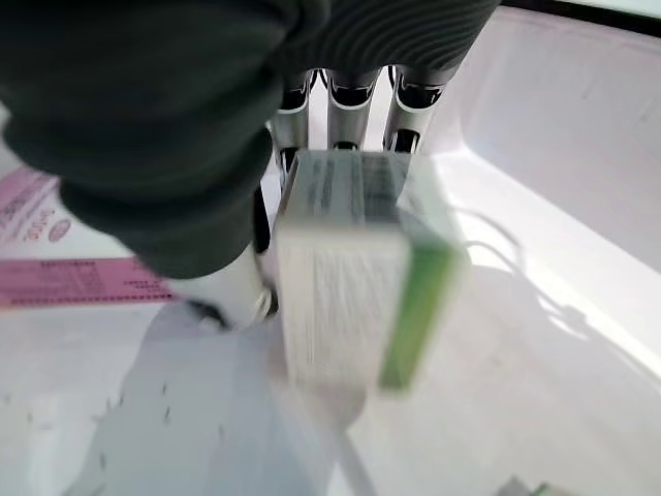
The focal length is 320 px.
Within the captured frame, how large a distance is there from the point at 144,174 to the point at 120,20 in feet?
0.055

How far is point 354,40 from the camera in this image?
5.7 cm

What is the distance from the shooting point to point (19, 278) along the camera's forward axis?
11.0cm

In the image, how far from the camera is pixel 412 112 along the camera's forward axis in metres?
0.100

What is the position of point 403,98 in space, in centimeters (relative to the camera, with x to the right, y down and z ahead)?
(2.4, -4.6, 9.8)

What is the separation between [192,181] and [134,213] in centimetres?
1.0

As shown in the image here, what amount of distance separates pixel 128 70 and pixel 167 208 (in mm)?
18

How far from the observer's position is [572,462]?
9.4 cm

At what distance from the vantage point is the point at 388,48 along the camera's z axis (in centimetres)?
6.1

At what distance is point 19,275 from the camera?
11.0cm

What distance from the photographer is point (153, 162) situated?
0.041m

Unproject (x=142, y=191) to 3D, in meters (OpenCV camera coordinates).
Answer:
(-0.026, -0.008, 0.046)

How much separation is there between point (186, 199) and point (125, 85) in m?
0.016

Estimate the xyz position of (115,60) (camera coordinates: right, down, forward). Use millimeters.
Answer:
(-24, -21, 36)

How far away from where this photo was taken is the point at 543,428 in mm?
100

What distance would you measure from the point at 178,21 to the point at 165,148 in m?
0.014

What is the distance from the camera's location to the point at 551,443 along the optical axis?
0.097 m
